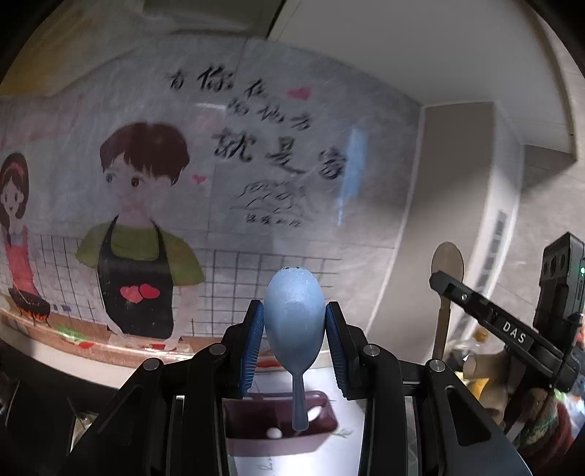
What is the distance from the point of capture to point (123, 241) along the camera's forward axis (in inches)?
12.07

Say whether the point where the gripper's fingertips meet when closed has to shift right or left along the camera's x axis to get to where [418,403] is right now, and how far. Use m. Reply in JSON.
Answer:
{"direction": "right", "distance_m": 0.046}

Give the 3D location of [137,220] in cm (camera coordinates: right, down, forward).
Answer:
(-25.6, -4.5, 30.5)

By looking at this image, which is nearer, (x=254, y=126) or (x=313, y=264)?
(x=254, y=126)

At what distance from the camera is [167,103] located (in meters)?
0.26

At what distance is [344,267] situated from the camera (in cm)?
45.6

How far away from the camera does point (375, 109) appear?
35.6cm

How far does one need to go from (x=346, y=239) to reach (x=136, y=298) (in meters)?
0.43

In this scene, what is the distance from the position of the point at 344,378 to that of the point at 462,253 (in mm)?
373

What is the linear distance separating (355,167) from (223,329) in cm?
40.6

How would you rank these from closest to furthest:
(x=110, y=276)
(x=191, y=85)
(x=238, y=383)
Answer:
(x=238, y=383)
(x=191, y=85)
(x=110, y=276)

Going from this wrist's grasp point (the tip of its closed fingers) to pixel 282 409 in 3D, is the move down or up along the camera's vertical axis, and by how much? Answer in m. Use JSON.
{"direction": "down", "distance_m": 0.245}

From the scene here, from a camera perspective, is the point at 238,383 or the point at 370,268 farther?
the point at 370,268

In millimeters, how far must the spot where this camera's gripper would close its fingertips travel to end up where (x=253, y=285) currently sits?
289

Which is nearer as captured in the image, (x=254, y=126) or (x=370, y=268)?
(x=254, y=126)

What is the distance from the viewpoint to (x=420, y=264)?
1.355 ft

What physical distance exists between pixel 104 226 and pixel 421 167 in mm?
636

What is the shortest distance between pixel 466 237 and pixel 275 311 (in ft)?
1.22

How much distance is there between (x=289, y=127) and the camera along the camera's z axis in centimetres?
33.0

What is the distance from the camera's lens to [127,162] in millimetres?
268

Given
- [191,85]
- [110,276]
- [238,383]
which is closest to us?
[238,383]

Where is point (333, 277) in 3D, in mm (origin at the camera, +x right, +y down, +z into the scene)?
(82, 61, 455)

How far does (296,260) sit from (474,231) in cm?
33.3

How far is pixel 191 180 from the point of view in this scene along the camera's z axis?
0.31 meters

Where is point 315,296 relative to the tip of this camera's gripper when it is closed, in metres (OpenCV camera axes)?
(0.012, -0.008, -0.011)

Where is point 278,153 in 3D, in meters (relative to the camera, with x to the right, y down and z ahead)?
(-0.023, -0.151, 0.340)

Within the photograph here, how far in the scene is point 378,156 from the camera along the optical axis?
39.3cm
